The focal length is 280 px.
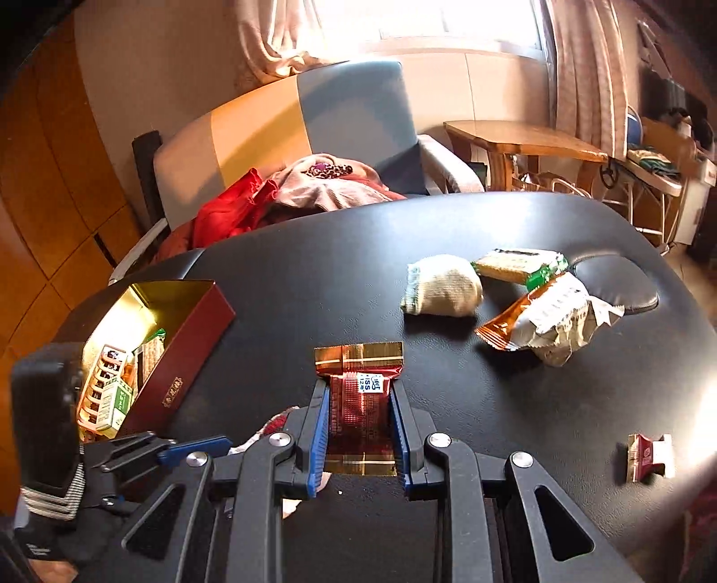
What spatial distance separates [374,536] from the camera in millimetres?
139

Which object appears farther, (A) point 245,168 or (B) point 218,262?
(A) point 245,168

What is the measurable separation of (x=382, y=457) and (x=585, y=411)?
18.2cm

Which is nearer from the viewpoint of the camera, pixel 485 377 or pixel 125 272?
pixel 485 377

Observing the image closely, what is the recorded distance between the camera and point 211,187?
2.999 ft

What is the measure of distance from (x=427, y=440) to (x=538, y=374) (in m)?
0.175

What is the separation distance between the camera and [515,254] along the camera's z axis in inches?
9.75

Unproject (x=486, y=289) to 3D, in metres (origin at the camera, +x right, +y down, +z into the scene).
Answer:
(0.139, -0.027, 0.274)

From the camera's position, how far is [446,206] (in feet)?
1.357

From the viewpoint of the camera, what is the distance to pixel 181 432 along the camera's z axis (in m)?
0.221

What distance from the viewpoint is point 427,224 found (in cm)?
38.5

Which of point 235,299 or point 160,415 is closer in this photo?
point 160,415

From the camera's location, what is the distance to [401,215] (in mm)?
419

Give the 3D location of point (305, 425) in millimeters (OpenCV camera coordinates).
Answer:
(-18, 38, 88)

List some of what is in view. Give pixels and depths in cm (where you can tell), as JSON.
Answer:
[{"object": "pale rolled sock", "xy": [442, 287], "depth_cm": 24.5}, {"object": "small red sweet", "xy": [650, 458]}, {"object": "crumpled orange wrapper", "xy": [551, 323], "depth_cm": 16.2}, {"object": "green biscuit packet", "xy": [516, 265], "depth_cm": 22.7}]

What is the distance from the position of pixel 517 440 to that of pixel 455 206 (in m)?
0.371

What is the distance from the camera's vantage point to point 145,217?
1219 mm

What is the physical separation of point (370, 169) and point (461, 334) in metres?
0.782
